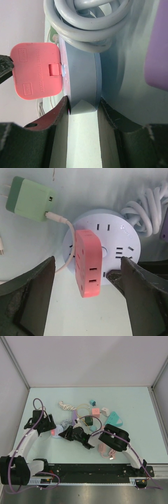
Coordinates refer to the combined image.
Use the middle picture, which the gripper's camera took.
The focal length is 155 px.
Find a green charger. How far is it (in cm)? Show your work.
Pixel: (30, 203)
Edges: (9, 192), (51, 207)
Span in pixels = √((51 − 9)² + (207 − 192)²) = 45 px
True span ≈ 4.7 cm
Distance from the camera = focal length × true span / span in pixels = 155 × 4.7 / 45 = 16.2 cm
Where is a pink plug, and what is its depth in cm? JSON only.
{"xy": [88, 252], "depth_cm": 14.7}
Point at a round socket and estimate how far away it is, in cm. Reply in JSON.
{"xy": [118, 229], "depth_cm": 18.4}
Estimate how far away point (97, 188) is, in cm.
21.1
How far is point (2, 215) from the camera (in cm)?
19.2
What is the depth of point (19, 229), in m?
0.20
